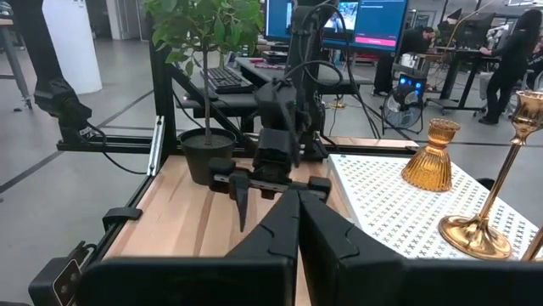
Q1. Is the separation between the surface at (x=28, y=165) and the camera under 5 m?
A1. yep

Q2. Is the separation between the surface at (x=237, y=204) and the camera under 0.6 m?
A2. yep

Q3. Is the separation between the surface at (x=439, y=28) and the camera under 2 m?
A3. nope

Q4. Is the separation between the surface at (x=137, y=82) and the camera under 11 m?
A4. yep

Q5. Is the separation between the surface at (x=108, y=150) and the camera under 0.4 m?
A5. nope

